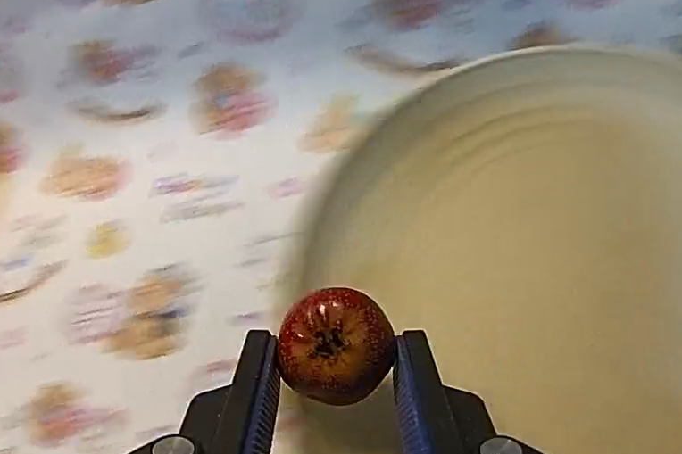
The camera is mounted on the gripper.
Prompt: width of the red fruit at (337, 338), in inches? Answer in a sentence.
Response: To grasp the red fruit at (337, 338), the gripper must open about 1.0 inches.

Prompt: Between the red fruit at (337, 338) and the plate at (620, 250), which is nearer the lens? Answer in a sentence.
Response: Of the plate at (620, 250) and the red fruit at (337, 338), the shallower in depth is the red fruit.

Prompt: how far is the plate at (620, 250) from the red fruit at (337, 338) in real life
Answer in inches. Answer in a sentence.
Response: Going straight from the red fruit at (337, 338) to the plate at (620, 250) covers 4.0 inches.

